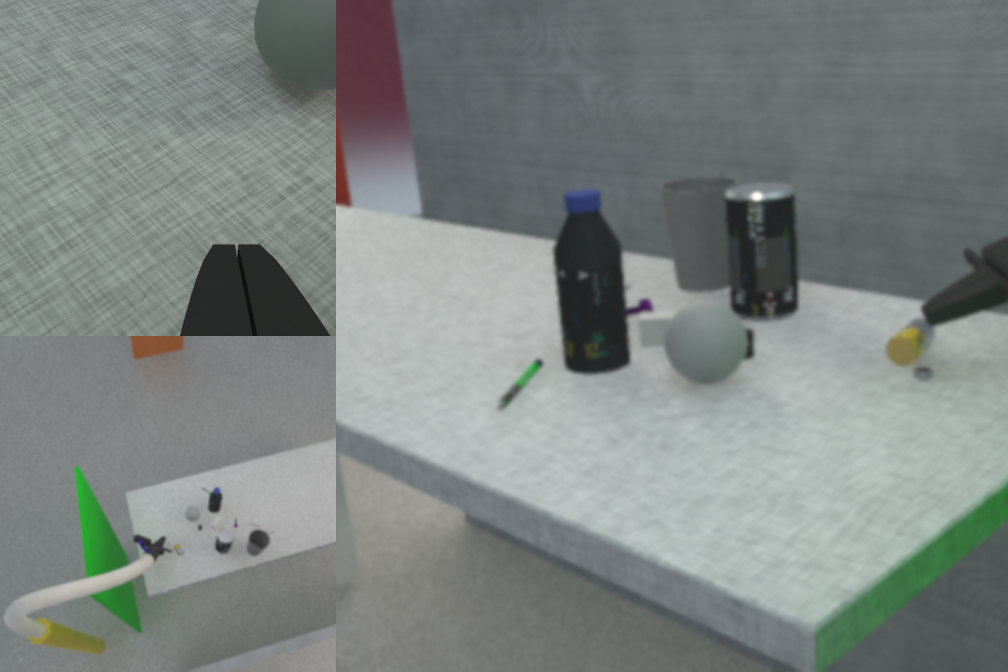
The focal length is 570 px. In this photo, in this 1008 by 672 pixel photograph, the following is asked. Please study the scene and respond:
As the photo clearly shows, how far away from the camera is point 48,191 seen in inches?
9.50

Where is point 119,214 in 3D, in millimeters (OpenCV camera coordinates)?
(-20, 19, 237)

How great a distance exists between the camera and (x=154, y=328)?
0.667 ft

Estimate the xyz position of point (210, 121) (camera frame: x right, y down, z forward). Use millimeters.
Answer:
(21, -23, 280)

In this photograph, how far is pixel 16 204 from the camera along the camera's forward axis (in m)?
0.23

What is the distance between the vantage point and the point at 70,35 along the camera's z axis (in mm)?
317

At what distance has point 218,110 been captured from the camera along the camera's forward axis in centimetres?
28.6

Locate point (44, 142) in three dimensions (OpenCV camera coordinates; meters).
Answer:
(-0.056, -0.012, 0.260)

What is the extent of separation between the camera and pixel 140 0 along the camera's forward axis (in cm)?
34.8

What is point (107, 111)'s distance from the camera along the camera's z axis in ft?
0.91

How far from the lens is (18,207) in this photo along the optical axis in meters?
0.23

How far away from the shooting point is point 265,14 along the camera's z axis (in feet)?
0.90
